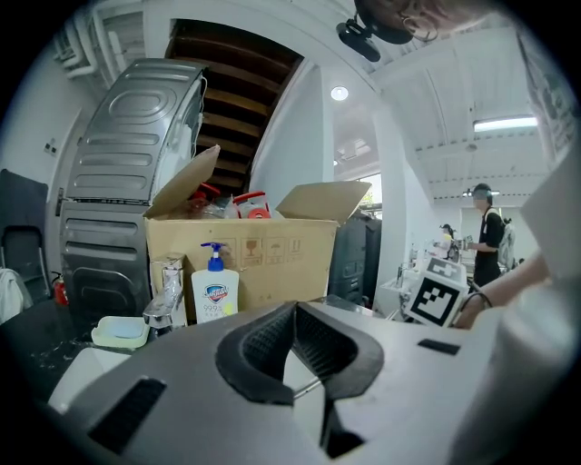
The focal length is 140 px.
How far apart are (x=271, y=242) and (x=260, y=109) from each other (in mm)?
1661

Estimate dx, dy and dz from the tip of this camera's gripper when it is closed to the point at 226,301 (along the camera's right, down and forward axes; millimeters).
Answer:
(-133, 79, 122)

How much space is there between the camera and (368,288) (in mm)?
1300

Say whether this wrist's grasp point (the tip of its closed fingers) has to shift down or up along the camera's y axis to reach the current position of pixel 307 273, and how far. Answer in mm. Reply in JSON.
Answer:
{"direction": "down", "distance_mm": 76}

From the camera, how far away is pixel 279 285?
36.4 centimetres

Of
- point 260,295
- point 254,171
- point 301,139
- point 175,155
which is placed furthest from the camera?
point 254,171

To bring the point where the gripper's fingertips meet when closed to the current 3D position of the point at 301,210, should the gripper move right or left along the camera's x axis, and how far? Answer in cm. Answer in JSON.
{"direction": "right", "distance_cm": 4.3}

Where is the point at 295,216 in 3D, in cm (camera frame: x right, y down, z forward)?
(1.9, -7.7, 67.4)

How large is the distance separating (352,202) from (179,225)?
1.784ft

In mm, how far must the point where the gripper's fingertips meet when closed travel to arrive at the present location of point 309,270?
312

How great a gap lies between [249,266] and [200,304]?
5.32 inches

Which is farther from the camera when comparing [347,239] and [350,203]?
[347,239]

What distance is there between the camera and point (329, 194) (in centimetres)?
61.6

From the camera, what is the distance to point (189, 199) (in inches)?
22.06

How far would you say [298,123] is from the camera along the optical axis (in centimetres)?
102.4

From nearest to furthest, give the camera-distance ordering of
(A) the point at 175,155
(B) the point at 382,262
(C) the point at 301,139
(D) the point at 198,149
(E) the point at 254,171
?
(A) the point at 175,155 → (C) the point at 301,139 → (B) the point at 382,262 → (D) the point at 198,149 → (E) the point at 254,171

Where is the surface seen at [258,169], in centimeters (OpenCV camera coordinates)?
(-50.3, -94.9, 192.9)

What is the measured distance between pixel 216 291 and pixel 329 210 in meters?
0.474

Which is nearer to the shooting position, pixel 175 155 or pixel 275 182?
pixel 175 155

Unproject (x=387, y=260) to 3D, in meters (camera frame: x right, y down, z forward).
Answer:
(0.899, 0.265, 1.123)

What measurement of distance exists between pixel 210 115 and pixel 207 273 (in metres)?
1.792

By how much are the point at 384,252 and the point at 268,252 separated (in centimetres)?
126.2

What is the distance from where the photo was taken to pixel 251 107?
114.5 cm

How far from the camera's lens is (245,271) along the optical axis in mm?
309

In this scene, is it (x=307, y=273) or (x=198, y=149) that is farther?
(x=198, y=149)

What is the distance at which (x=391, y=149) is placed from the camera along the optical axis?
107.9 centimetres

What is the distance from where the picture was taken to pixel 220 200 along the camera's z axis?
112.0 cm
